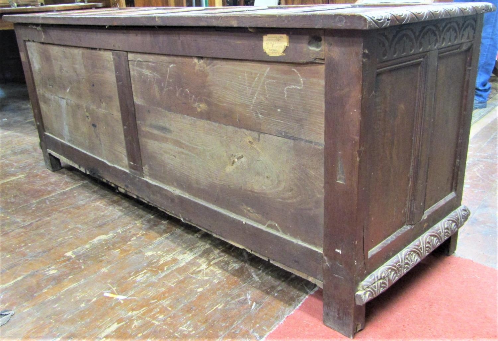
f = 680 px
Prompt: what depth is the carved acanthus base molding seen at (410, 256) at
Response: About 1.685 m.

